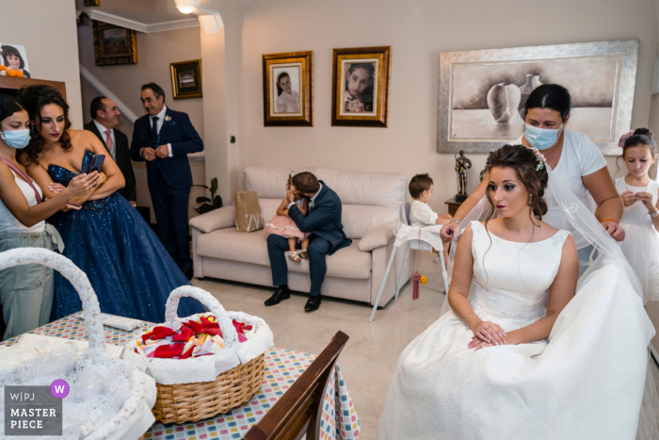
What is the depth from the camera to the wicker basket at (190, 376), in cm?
93.3
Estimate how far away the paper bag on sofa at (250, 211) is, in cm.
410.2
